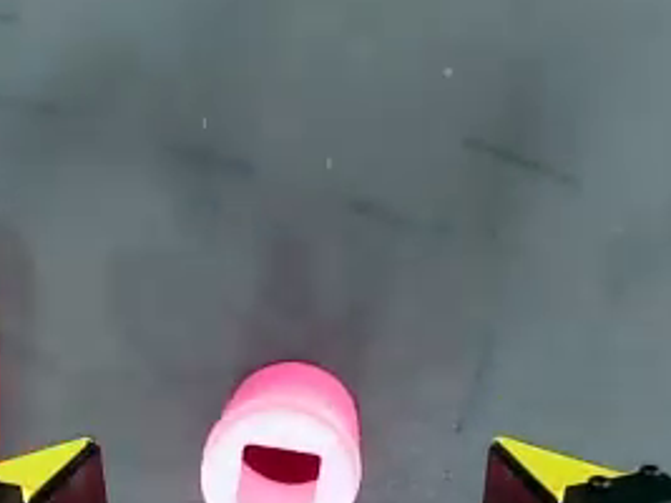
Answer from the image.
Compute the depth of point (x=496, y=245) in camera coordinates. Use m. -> 0.162
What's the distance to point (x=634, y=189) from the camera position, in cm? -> 16.5
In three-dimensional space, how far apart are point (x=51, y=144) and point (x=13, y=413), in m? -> 0.095
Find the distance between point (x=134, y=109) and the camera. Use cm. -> 16.4
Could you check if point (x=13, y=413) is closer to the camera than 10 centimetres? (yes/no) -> No
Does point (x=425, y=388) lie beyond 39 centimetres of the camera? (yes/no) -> No
